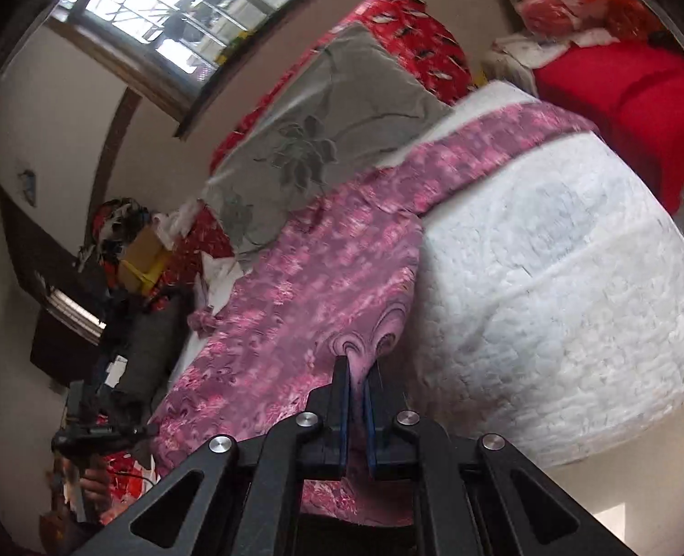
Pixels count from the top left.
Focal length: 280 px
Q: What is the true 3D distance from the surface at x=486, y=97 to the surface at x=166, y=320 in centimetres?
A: 107.4 cm
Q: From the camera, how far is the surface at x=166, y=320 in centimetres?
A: 80.1 cm
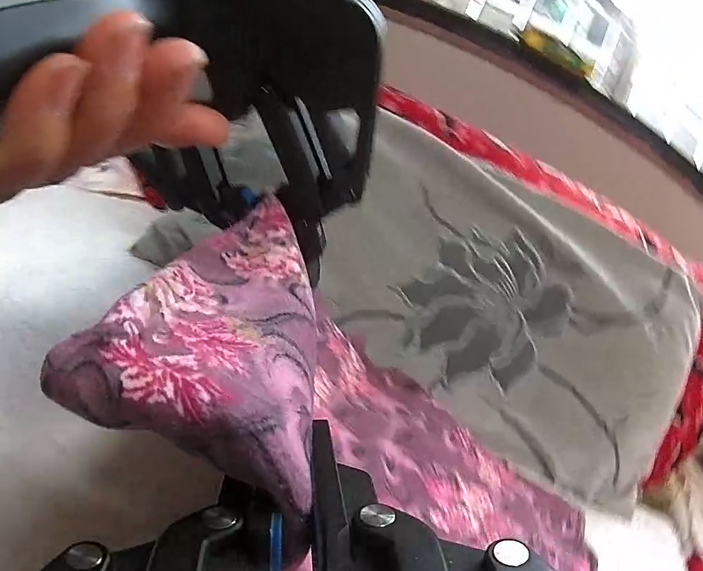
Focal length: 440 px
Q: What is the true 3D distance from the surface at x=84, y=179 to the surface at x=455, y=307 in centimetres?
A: 51.2 cm
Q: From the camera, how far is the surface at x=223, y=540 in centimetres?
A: 6.7 cm
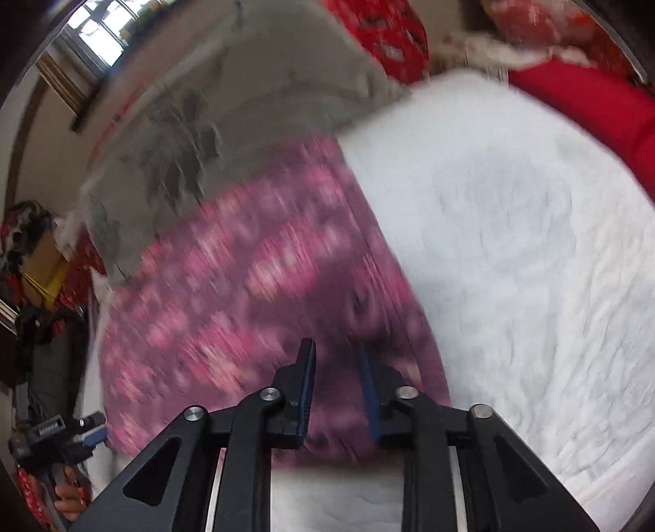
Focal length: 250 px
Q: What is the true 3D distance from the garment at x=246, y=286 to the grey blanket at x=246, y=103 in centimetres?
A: 22.5 cm
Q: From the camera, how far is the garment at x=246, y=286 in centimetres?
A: 17.8 cm
